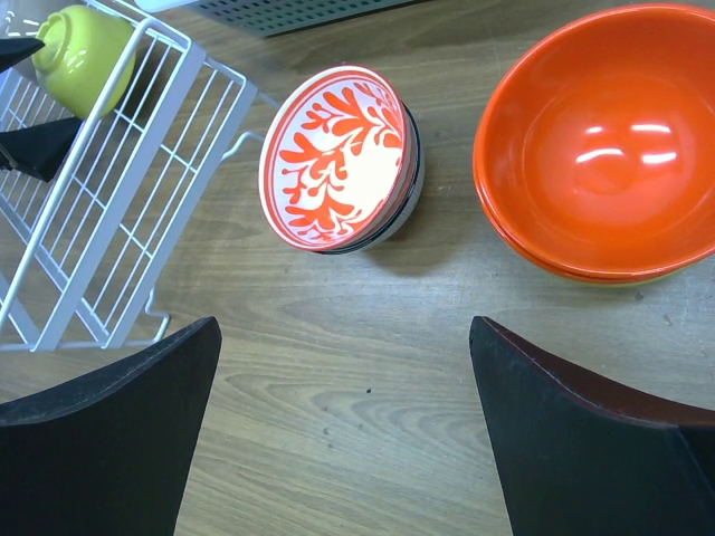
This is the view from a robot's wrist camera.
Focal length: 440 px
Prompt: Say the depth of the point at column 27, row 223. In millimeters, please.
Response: Somewhere near 575 mm.

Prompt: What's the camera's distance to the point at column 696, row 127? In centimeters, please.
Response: It's roughly 18 cm from the lens.

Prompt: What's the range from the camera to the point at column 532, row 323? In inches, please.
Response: 11 in, roughly.

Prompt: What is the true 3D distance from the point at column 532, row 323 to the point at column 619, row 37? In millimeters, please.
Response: ~157 mm

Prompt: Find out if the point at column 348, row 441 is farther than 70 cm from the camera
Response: no

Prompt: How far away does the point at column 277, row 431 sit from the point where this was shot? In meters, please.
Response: 0.34 m from the camera.

